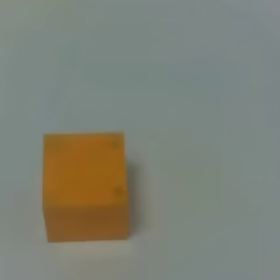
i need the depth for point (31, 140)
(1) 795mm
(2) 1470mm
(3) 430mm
3
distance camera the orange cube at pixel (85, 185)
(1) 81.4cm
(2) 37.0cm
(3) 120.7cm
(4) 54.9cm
2
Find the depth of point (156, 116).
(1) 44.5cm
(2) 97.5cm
1
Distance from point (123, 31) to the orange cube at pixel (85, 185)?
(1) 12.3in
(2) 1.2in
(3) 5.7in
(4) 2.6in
3
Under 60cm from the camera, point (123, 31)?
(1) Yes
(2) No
1
